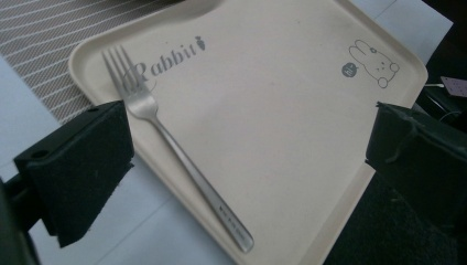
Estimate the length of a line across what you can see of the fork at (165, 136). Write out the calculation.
Real size ≈ 21.1 cm
Edge pixels: (107, 51), (244, 252)
Size in pixels = √((244 − 107)² + (252 − 51)²) = 243 px
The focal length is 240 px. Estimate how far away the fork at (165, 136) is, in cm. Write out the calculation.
Distance from the camera = focal length × real size ÷ size in pixels = 240 × 21.1 ÷ 243 = 20.8 cm
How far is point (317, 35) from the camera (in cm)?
32.0
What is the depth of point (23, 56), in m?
0.200
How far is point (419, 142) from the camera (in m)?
0.066
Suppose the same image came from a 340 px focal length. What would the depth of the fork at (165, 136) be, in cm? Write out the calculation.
Distance from the camera = focal length × real size ÷ size in pixels = 340 × 21.1 ÷ 243 = 29.5 cm
